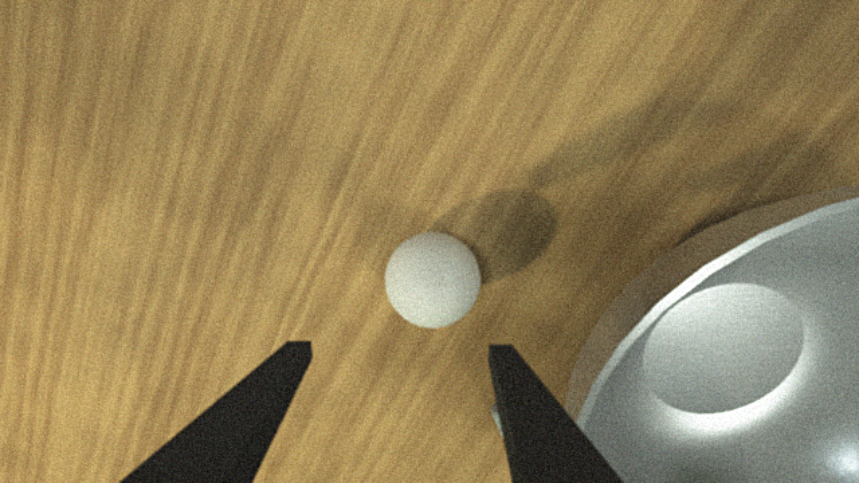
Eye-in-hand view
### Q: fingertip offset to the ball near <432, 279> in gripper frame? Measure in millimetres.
Right by 9 mm, up by 9 mm, forward by 29 mm

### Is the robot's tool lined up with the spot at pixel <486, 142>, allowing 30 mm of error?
No

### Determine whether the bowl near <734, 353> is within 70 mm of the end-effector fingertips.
No

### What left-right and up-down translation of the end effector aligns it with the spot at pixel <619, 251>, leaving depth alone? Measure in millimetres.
Right by 95 mm, up by 7 mm

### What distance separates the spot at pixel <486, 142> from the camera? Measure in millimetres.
152 mm

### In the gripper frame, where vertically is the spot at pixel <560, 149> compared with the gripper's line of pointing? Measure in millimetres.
Up by 53 mm

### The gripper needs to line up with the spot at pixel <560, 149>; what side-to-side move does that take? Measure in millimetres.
Right by 63 mm

